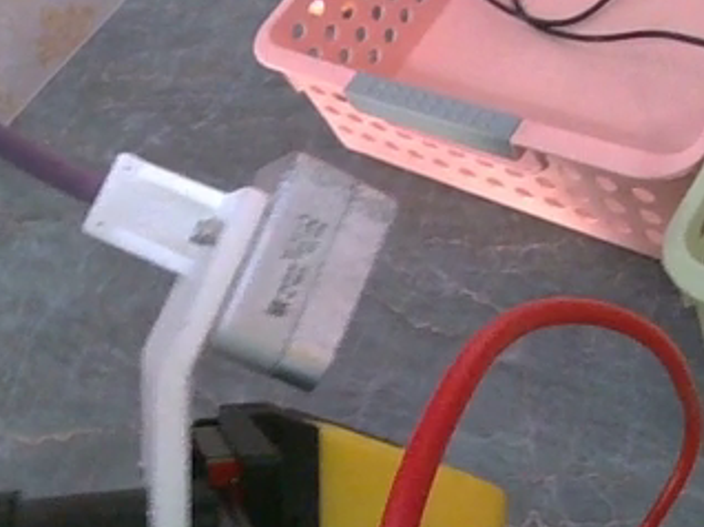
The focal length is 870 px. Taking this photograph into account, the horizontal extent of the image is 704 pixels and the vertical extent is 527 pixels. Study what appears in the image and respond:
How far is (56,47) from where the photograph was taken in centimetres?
66.9

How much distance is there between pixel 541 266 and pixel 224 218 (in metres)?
0.227

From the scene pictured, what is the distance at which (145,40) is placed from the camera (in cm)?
57.1

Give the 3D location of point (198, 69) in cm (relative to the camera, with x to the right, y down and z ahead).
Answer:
(-9.4, -11.9, 53.2)

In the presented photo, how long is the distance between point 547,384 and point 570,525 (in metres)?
0.056

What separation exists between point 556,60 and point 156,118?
0.242 m

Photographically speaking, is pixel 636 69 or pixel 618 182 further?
pixel 636 69

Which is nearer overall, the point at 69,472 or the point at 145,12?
the point at 69,472

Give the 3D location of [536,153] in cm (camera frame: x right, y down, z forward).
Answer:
(6.9, -4.1, 31.8)

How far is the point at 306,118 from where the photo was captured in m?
0.472

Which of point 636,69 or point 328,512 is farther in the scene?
point 636,69

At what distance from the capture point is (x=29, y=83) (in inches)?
26.21

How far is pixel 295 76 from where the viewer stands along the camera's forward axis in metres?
0.371

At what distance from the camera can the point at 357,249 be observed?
17.0 cm

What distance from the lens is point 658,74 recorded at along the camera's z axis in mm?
389

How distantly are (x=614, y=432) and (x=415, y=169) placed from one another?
16.1 cm

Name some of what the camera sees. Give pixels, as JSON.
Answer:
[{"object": "red cable", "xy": [565, 311]}]

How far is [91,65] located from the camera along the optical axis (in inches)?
22.88
